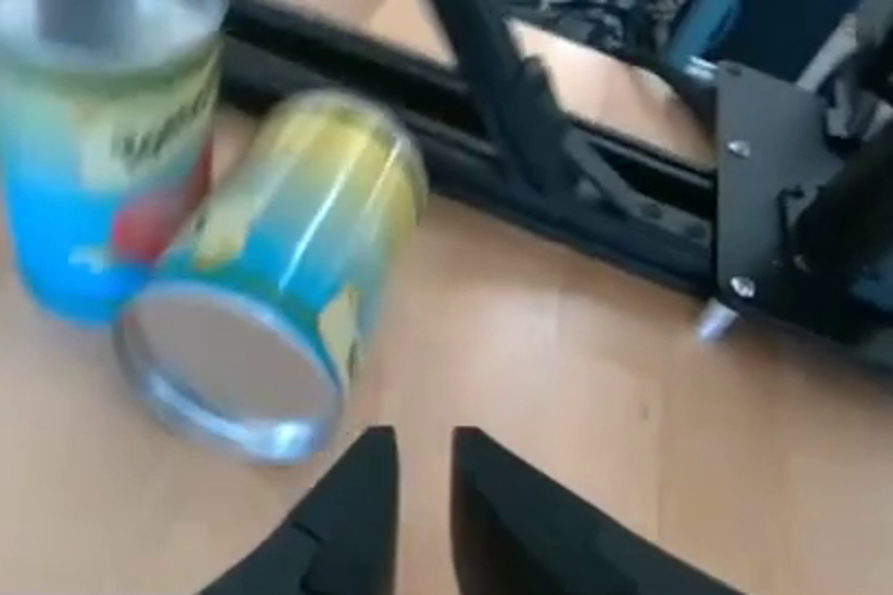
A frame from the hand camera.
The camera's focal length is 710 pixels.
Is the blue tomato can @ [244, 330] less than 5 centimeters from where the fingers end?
Nope
